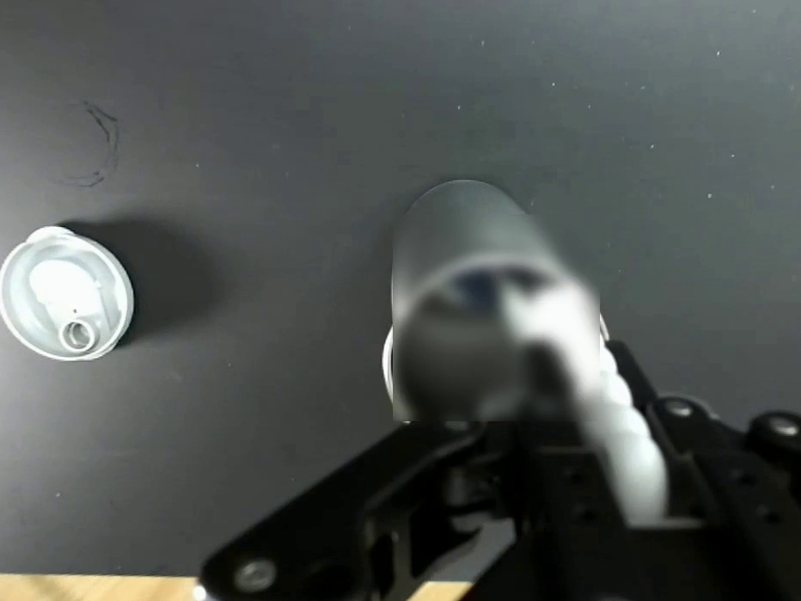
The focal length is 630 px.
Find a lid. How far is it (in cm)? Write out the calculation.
Pixel: (65, 286)
Edge pixels: (3, 265), (127, 327)
Apparent size = sqrt((127 - 3)**2 + (327 - 265)**2) = 139 px
Actual size ~ 9.2 cm
Distance = focal length * actual size / apparent size = 630 * 9.2 / 139 = 41.7 cm
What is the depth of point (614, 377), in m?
0.15
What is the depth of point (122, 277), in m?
0.44
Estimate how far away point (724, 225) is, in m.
0.47
